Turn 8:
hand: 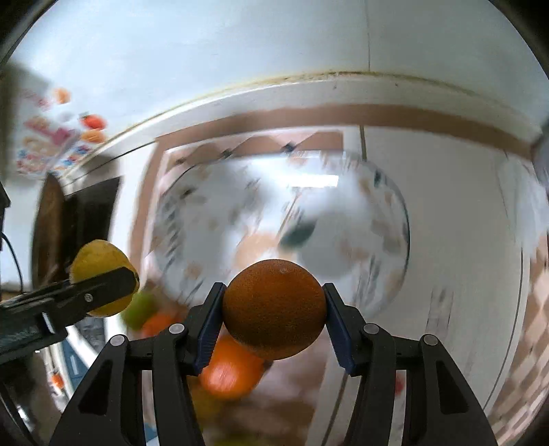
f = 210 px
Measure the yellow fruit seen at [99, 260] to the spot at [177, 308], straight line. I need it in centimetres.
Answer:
16.5
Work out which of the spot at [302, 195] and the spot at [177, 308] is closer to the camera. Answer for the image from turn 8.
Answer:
spot at [302, 195]
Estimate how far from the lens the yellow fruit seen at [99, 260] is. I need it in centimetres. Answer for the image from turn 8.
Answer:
8.3
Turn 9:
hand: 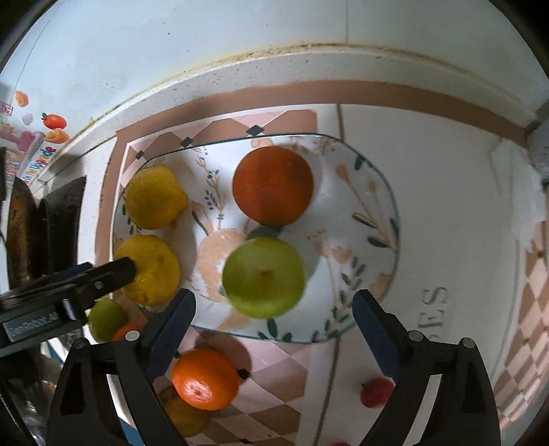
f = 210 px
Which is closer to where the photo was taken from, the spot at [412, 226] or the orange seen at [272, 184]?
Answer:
orange seen at [272, 184]
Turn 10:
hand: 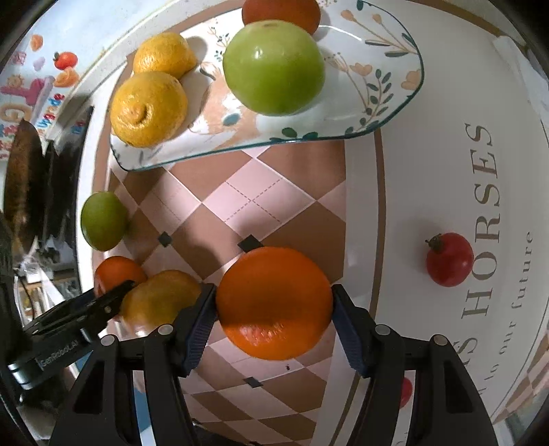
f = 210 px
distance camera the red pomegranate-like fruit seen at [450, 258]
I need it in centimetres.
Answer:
8.3
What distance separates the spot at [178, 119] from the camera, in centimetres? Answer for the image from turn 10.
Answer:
12.2
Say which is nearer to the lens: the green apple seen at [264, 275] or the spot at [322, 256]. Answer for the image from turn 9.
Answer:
green apple seen at [264, 275]
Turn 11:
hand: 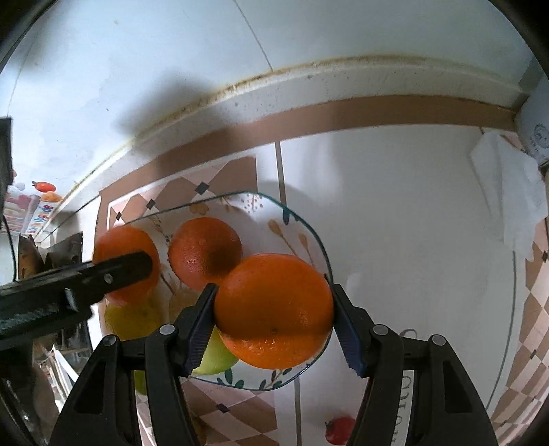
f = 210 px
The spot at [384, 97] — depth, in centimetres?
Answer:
15.4
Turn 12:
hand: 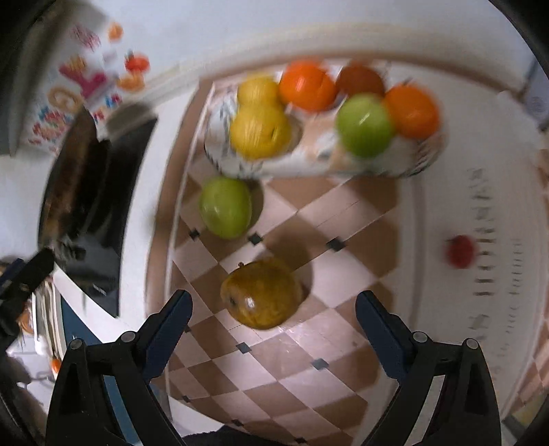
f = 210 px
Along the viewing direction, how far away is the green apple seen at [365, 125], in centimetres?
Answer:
14.4
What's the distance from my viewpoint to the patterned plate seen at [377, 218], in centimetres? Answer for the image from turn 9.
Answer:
13.9
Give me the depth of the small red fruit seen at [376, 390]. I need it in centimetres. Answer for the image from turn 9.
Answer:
12.4
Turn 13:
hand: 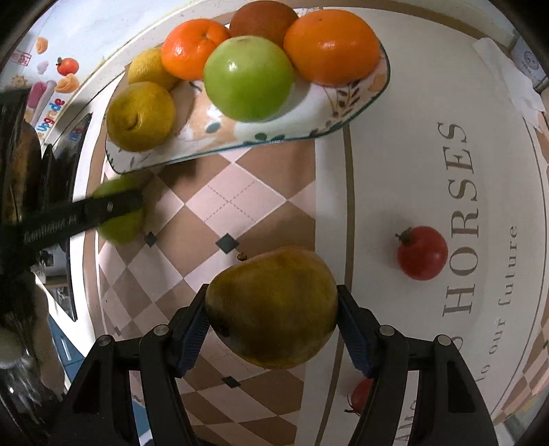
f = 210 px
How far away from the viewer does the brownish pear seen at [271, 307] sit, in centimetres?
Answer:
7.5
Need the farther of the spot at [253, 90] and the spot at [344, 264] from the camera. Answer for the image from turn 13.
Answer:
spot at [344, 264]
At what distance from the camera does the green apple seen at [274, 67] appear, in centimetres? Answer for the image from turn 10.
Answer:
7.3
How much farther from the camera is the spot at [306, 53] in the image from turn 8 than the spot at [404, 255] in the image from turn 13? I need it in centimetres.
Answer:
5.7
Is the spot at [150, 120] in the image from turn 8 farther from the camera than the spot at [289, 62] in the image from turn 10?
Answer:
Yes.
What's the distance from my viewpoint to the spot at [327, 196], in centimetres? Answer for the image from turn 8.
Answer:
18.7
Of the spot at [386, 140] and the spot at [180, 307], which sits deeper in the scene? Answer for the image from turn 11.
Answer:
spot at [180, 307]
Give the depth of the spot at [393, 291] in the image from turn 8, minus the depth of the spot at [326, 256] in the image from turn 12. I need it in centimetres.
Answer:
-3.9
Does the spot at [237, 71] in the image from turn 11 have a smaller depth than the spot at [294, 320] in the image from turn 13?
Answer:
No.
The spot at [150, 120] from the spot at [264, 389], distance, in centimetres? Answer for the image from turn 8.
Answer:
39.9
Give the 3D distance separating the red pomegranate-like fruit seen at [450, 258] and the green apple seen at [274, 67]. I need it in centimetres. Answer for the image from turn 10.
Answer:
12.8
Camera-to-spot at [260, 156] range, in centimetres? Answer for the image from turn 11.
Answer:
18.6
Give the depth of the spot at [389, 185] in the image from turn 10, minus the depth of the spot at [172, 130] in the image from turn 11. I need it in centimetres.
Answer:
-7.6
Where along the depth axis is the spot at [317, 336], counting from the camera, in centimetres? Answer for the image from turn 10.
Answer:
9.0
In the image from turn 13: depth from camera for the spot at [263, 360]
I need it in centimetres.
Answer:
7.8
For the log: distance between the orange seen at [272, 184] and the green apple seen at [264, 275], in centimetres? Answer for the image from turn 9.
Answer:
5.2
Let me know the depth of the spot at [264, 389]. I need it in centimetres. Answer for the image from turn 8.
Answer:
17.7
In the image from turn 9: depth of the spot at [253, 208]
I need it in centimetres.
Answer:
13.1
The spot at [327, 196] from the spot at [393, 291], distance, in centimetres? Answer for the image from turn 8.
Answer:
10.3
